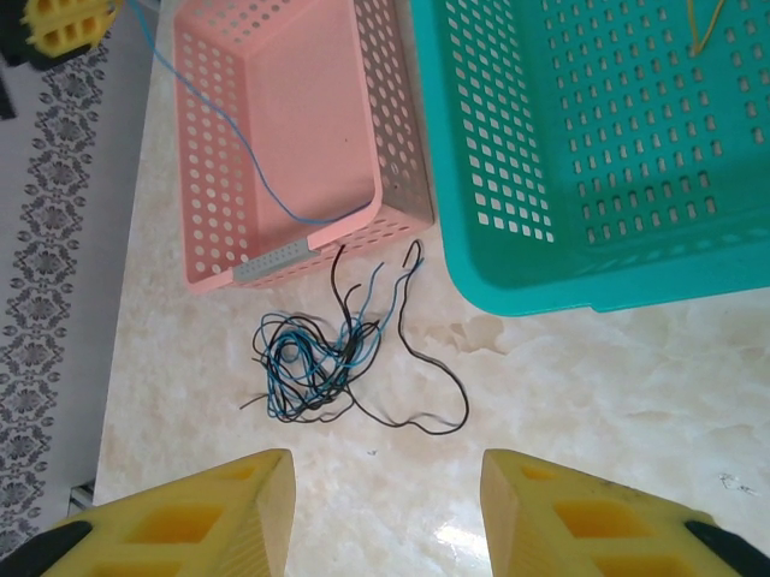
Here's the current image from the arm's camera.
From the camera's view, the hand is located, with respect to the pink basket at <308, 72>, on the right.
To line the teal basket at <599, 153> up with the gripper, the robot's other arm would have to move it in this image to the left.
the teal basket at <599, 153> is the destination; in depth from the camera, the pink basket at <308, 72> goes closer
